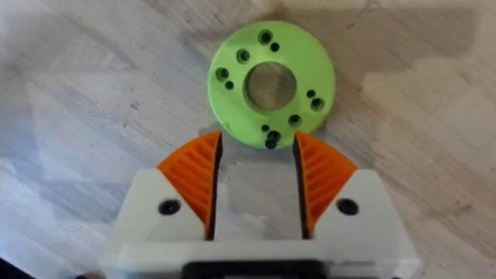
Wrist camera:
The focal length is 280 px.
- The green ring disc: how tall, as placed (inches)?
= 0.8
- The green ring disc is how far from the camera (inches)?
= 7.4
